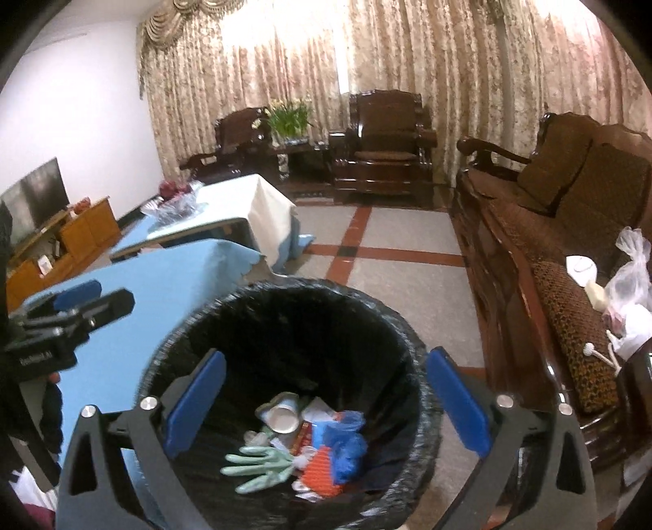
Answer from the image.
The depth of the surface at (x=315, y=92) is 7 ft.
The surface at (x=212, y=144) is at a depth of 9 ft.
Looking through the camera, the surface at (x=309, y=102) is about 6 ft away.
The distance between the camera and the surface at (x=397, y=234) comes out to 5 ft.
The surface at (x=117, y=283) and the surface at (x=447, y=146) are 9 ft apart.
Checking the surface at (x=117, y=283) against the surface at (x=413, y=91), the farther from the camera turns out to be the surface at (x=413, y=91).
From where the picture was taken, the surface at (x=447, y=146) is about 7 ft away.
